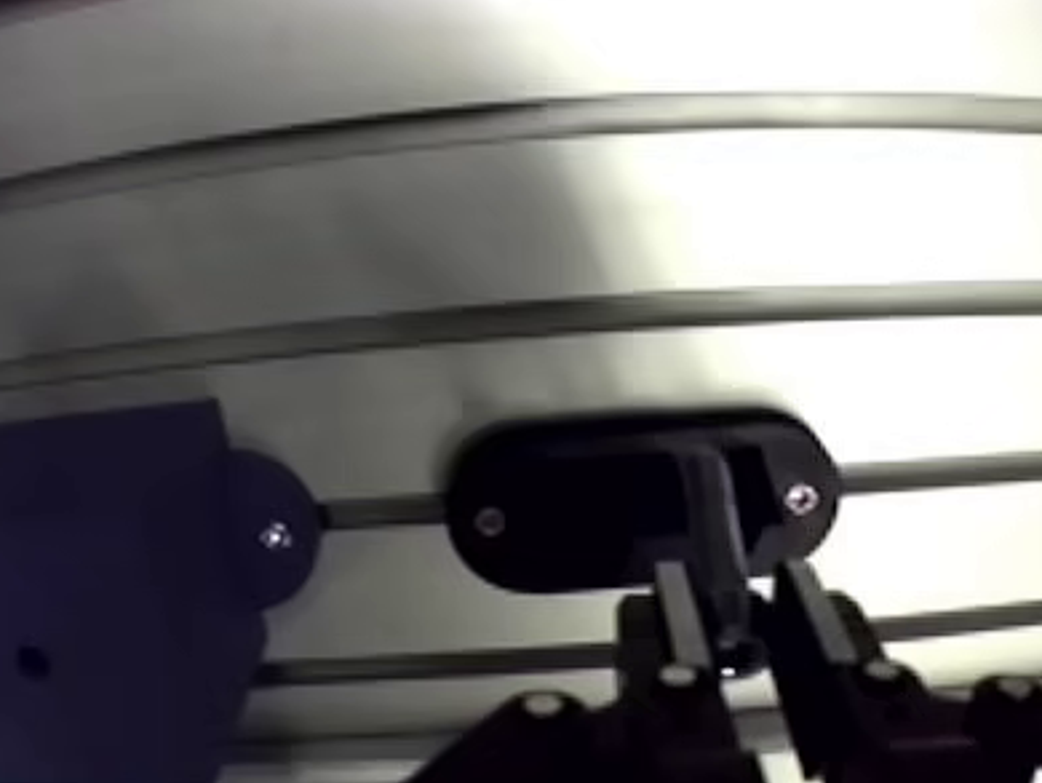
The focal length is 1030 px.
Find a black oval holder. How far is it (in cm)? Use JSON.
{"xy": [575, 501], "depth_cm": 26.1}
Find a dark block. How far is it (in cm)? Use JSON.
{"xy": [68, 634], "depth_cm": 21.0}
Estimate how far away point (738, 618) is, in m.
0.175
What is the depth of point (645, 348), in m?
0.259
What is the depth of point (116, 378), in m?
0.258
